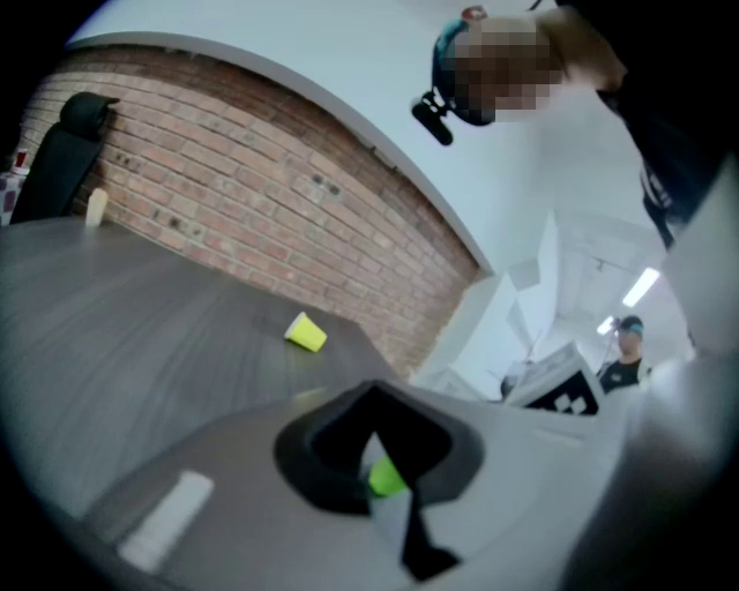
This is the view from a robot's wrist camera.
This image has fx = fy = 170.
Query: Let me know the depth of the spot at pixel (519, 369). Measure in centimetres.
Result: Approximately 150.1 centimetres.
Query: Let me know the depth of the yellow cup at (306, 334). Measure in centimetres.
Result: I'd estimate 37.5 centimetres.
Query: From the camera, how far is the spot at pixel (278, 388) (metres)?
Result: Maybe 0.244 metres.
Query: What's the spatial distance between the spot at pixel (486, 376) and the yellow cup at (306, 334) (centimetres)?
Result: 151.8 centimetres
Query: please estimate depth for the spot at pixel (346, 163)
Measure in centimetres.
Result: The spot at pixel (346, 163) sits about 53.7 centimetres away.
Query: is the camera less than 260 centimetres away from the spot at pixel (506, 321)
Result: yes
